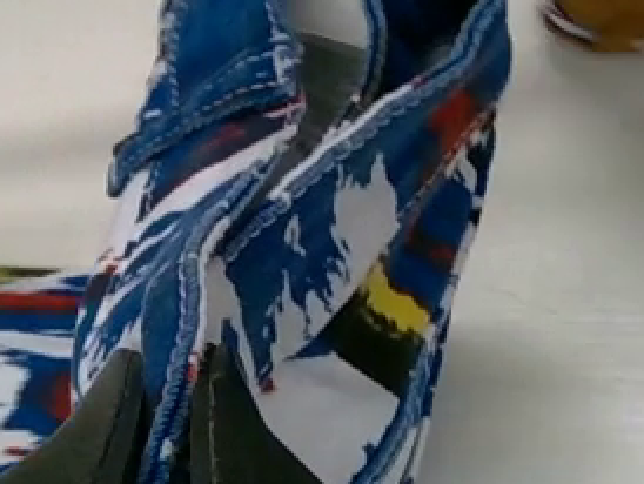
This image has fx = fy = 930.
[request] Looking at this photo, what's the depth of the surface at (x=600, y=38)?
[reply] Approx. 15.9 inches.
[request] Next, the distance between the surface at (x=567, y=405) and the surface at (x=490, y=41).
[reply] Approx. 8.8 inches.
[request] What's the distance from my viewpoint to the surface at (x=106, y=374)?
[reply] Approx. 5.0 inches.
[request] Which is nearest the camera out of the surface at (x=490, y=41) and the surface at (x=116, y=348)?
[reply] The surface at (x=116, y=348).
[request] Estimate the camera's range to the surface at (x=567, y=405).
[reply] Approx. 14.7 inches.
[request] Could you estimate how far the surface at (x=358, y=59) is from the camera?
[reply] Approx. 7.1 inches.
[request] how far away is the surface at (x=612, y=212) from the camera in this shot
[reply] Approx. 15.5 inches.
[request] What's the as-the-crow-flies distance from the surface at (x=358, y=59) to the surface at (x=116, y=348)?
[reply] Approx. 3.0 inches.
